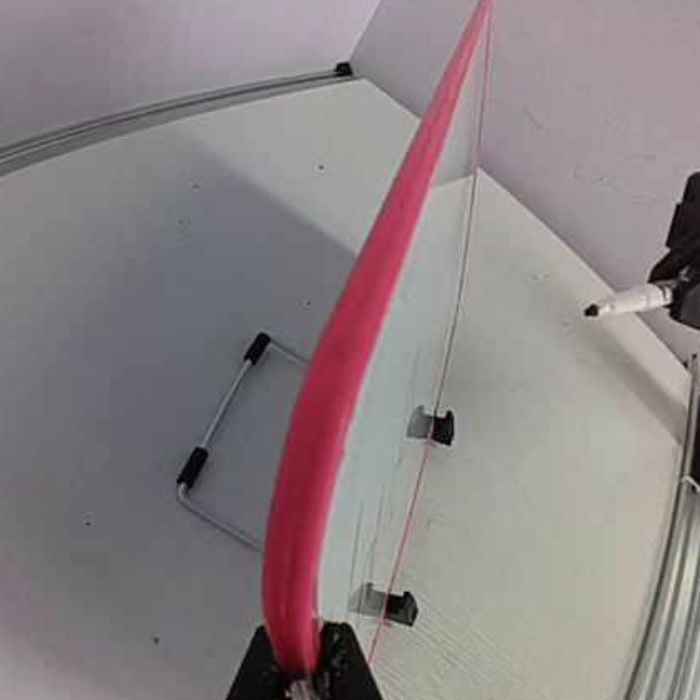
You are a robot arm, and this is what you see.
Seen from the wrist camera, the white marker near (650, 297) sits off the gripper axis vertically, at 0.025 metres up.
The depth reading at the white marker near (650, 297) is 0.191 metres.
